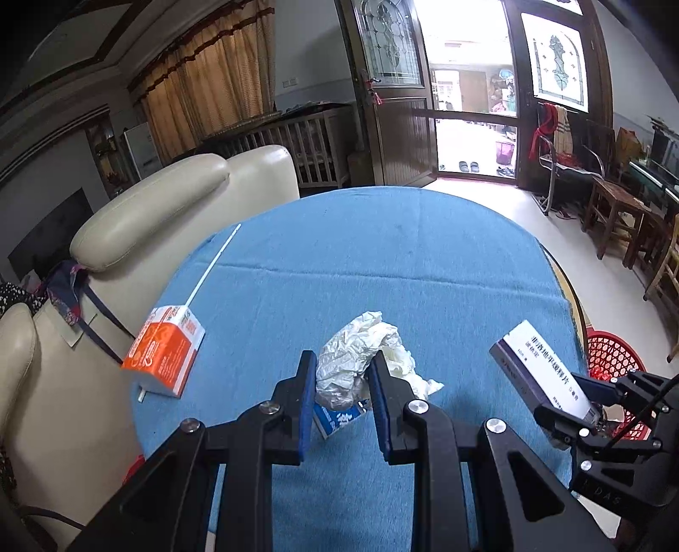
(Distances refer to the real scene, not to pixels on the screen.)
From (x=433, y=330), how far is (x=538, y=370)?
185mm

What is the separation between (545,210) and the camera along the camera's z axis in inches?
62.12

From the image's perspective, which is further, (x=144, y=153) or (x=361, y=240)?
(x=144, y=153)

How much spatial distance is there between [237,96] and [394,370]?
338.0 cm

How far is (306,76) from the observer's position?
1.977m

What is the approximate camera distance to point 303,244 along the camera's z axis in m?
0.563

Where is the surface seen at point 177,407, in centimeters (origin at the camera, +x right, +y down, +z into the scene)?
(-23.4, 16.8, 29.9)

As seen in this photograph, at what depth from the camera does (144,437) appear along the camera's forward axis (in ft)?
0.843

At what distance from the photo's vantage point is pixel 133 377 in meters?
0.290

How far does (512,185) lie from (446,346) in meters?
2.759

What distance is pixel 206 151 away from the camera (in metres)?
2.335

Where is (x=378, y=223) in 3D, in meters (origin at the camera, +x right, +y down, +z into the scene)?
(0.090, -0.156, 0.578)

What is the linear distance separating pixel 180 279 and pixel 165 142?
4.052 metres

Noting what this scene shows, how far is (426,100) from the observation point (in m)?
1.789

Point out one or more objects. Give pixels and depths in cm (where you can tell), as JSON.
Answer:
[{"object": "torn blue wrapper", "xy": [337, 418], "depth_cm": 26.4}, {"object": "orange carton", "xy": [166, 350], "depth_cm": 30.0}, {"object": "crumpled white paper wad", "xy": [356, 361], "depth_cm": 11.1}, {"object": "red mesh basket", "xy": [613, 350]}, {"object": "blue tabletop", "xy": [382, 263], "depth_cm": 46.1}, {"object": "white medicine box", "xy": [539, 364], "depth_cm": 15.2}]

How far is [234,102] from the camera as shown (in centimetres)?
231.7

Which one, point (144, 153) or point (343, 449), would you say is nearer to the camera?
point (343, 449)

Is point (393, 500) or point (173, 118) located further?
point (173, 118)
